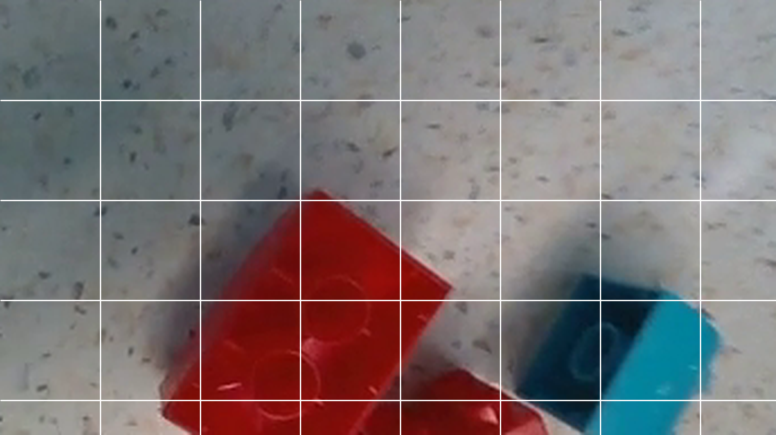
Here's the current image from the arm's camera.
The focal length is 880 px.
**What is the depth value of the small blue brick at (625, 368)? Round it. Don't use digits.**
sixteen centimetres

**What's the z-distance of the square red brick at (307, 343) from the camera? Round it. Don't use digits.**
sixteen centimetres

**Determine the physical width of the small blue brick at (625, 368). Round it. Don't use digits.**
three centimetres

